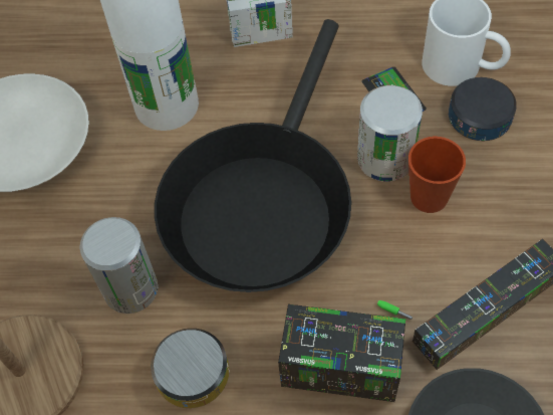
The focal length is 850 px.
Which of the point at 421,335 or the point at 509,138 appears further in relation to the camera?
the point at 509,138

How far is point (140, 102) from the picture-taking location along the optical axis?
110.7 centimetres

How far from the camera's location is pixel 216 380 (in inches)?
36.44

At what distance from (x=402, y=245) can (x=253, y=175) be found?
213 millimetres

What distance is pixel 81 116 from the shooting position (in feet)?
3.700

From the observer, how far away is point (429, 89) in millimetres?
1161

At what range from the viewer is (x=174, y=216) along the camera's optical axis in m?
1.057

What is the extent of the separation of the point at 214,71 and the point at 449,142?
36.3 cm

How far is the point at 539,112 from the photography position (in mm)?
1133

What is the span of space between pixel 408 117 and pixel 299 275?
0.228 meters

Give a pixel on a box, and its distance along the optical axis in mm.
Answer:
(489, 303), 956 mm

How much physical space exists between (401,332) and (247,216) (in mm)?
268

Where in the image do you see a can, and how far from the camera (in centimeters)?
(190, 368), 93.4 centimeters

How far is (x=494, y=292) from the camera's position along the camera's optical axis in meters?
0.962

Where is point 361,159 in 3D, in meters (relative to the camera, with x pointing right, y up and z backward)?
(0.108, 0.061, -1.075)

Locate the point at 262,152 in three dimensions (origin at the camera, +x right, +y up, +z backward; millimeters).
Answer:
(-18, 72, -1107)

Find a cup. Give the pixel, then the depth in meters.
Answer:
(437, 167), 1.056 meters

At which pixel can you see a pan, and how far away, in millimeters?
(256, 198), 1079 millimeters

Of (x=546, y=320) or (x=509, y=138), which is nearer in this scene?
(x=546, y=320)

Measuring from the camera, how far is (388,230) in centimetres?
105.1
